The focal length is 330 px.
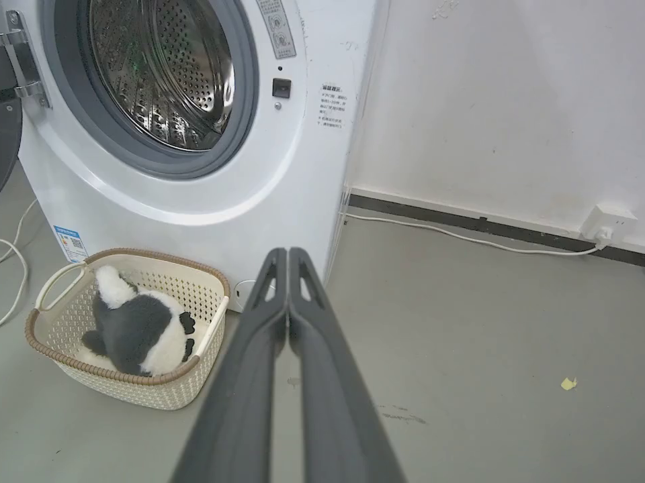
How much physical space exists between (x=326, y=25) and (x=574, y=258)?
102.1 centimetres

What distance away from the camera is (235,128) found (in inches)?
17.47

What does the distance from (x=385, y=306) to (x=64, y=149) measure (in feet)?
2.400

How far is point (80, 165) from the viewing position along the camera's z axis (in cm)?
53.7

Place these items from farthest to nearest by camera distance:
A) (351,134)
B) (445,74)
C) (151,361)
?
(445,74), (151,361), (351,134)

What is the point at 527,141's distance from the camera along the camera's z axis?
0.885 meters

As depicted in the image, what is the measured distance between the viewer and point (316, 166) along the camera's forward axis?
437 mm

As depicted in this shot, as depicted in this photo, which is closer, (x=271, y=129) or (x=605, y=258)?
(x=271, y=129)

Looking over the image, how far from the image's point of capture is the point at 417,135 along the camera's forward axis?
920 mm

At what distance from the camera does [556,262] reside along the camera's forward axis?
1.000 metres

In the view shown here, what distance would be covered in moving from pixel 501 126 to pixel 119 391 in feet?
3.295

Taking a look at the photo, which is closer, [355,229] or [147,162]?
[147,162]

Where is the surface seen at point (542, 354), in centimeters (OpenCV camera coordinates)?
(46.2, 24.0, 74.9)

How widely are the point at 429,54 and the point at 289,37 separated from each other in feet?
1.841

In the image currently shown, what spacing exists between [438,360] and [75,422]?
0.680 m

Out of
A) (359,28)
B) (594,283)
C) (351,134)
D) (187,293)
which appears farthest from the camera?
(594,283)

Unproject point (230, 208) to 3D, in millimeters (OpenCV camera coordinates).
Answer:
(-150, -54, 525)

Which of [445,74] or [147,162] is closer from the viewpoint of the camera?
[147,162]

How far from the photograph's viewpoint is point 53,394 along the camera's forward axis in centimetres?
51.8

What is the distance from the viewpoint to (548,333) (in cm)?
79.7

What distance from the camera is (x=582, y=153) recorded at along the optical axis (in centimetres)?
88.1

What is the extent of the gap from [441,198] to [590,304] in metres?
0.444

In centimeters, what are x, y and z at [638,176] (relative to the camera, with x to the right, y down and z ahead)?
(78.7, -16.2, 89.0)
